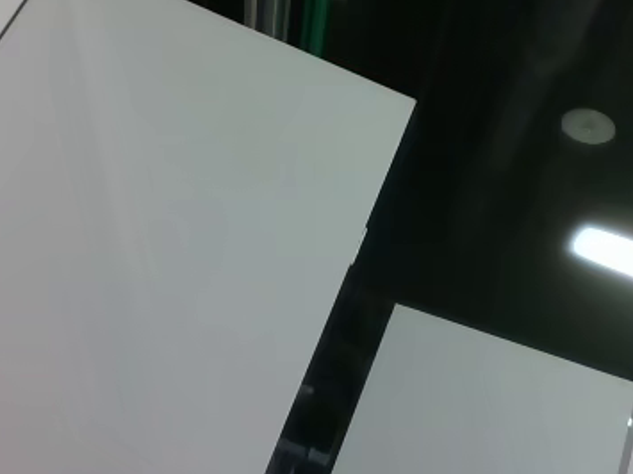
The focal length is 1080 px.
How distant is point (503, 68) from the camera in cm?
333.4

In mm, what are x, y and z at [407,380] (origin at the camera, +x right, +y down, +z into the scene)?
(130, 205, 1561)

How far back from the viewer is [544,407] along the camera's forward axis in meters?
1.545

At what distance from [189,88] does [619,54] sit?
242.4 centimetres

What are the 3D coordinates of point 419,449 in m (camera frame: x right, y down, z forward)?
(0.143, 0.293, 1.511)

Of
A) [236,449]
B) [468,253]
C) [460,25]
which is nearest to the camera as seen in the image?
[236,449]

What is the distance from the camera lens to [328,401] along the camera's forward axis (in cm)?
485.9

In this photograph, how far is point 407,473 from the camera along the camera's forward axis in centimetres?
149.5

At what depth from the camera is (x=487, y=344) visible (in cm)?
159.4

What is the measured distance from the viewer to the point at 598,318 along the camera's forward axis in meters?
4.463

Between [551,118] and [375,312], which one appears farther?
[375,312]

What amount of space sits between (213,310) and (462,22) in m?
2.422

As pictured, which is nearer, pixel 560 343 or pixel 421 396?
pixel 421 396

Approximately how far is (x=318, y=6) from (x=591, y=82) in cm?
106.7

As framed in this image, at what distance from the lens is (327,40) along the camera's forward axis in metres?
3.081

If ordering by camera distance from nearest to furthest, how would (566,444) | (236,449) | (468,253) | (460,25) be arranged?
1. (236,449)
2. (566,444)
3. (460,25)
4. (468,253)

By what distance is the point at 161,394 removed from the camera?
3.021 feet

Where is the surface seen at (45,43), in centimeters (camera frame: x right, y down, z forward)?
(-25.1, -18.0, 102.0)

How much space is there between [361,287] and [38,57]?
13.229ft

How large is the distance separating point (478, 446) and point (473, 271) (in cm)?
311.2

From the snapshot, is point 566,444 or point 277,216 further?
point 566,444

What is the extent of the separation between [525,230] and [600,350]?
0.768 m

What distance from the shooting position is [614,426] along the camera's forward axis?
5.010 feet
